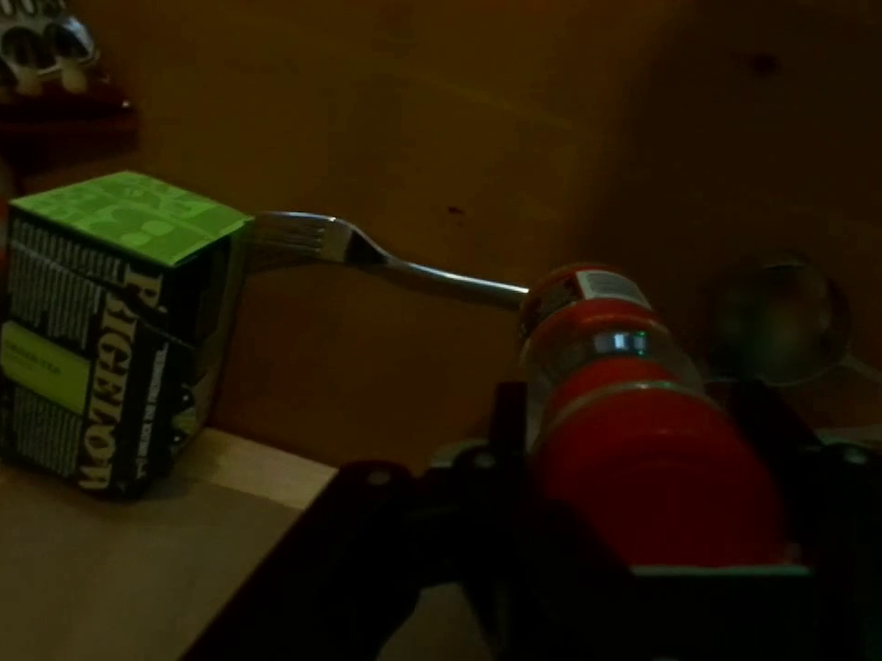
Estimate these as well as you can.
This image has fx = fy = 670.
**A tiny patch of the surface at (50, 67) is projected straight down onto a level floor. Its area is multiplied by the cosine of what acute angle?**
32 deg

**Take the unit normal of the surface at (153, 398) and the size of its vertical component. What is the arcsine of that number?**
77 deg

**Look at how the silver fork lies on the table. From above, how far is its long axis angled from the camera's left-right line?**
4 deg

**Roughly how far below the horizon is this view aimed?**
66 deg

